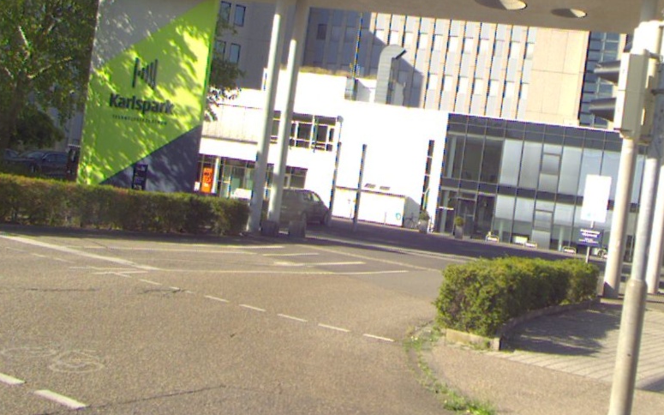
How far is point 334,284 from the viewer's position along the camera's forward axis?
17.0 m

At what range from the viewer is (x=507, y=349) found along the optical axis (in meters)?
10.6

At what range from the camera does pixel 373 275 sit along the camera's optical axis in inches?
794

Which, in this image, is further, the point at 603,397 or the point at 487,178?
the point at 487,178

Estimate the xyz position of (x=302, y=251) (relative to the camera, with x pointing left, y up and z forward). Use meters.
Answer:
(0.79, -1.23, 24.29)

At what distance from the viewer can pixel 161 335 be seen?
8.75m

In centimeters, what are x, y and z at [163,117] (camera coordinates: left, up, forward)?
(606, 310, 3119)

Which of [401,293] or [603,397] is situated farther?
[401,293]

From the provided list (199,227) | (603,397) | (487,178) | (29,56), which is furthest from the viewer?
(487,178)

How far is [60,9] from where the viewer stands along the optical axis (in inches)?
1509

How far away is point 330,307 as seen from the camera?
13021 mm

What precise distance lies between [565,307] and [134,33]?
20759mm

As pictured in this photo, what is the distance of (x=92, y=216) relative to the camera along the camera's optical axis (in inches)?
841

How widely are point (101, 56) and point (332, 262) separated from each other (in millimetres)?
14792

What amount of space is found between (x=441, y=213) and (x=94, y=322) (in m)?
56.8

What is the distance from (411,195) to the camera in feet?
189

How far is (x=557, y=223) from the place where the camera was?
54.3 meters

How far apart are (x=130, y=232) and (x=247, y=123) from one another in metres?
40.0

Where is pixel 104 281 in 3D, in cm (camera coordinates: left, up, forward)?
(329, -104, 1253)

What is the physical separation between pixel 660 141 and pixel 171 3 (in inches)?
1073

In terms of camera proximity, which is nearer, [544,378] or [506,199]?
[544,378]

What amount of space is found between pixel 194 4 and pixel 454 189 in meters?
29.6

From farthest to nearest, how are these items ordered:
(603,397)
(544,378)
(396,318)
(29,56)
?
(29,56)
(396,318)
(544,378)
(603,397)
